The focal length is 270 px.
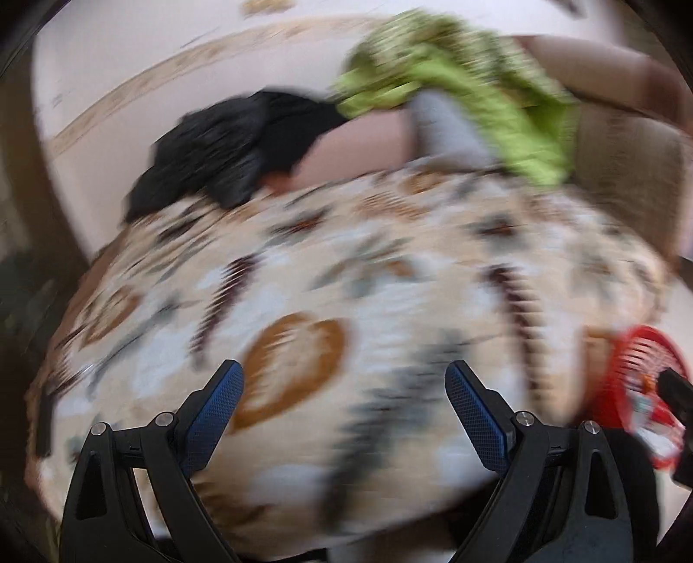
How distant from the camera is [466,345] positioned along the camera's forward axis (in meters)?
0.24

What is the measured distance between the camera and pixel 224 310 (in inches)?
12.98

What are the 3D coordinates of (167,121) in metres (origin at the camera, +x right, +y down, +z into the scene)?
(-0.654, -0.613, 0.674)

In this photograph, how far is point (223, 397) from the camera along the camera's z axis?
9.0 cm

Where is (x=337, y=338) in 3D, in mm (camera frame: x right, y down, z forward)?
(-8, 52, 273)

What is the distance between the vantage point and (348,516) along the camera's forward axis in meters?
0.15

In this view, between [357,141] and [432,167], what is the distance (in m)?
0.23

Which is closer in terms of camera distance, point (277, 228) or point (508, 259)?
point (508, 259)

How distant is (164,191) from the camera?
0.59m

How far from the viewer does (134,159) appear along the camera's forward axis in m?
0.70

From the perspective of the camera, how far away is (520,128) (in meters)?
0.55

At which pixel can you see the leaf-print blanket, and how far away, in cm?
(346, 282), 34.3 cm

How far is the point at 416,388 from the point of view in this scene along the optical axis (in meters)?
0.22

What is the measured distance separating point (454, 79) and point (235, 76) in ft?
2.42

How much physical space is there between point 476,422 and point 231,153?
0.73m

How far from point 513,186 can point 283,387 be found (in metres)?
0.67

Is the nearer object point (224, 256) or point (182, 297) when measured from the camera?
point (182, 297)

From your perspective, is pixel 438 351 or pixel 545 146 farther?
pixel 545 146
